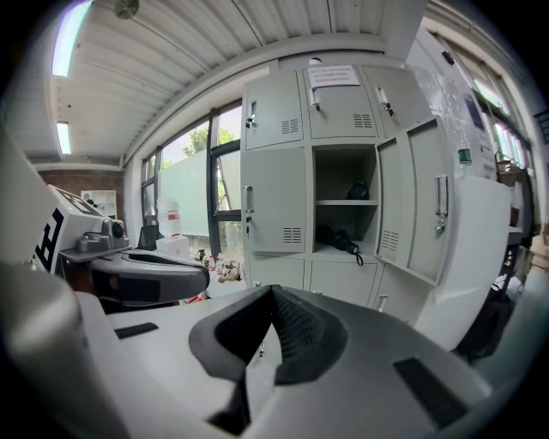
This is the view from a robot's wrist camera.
Along the viewing direction, how far away is pixel [326, 196]?
A. 79.0 centimeters
B. 161.8 centimeters
Answer: A. 79.0 centimeters
Pixel [207, 248] and pixel [334, 279]: which one is nearer to the camera?
A. pixel [334, 279]
B. pixel [207, 248]
Answer: A. pixel [334, 279]
Pixel [338, 176] and the umbrella at [336, 237]: which one is nearer to the camera?
A. the umbrella at [336, 237]
B. pixel [338, 176]
Answer: A. the umbrella at [336, 237]
how far away is pixel [248, 265] from the camera in this shot
A. 35.6 centimeters
B. 58.9 centimeters
Answer: B. 58.9 centimeters
depth from camera for pixel [183, 136]
A. 247.0 centimeters
B. 161.7 centimeters
C. 377.2 centimeters
D. 105.9 centimeters
Answer: B. 161.7 centimeters
Estimate the camera's range to pixel [243, 171].
A. 49.3 centimeters
B. 80.9 centimeters
Answer: A. 49.3 centimeters
